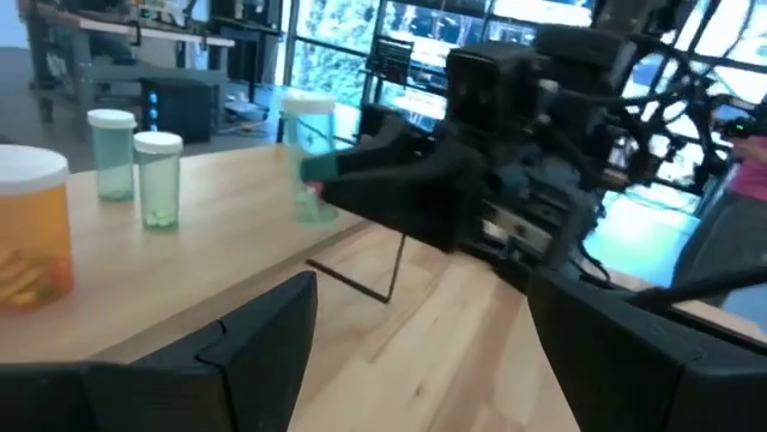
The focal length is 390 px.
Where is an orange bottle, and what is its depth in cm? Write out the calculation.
Location: (36, 239)
Edge pixels: (37, 149), (37, 305)
Apparent size = 305 - 149 = 156 px
Actual size ≈ 7.1 cm
Depth = focal length * actual size / apparent size = 390 * 7.1 / 156 = 17.8 cm
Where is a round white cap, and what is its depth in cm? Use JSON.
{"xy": [163, 143], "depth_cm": 23.9}
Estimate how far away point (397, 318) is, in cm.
46.6
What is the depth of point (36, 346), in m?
0.154
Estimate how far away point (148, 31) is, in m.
2.745
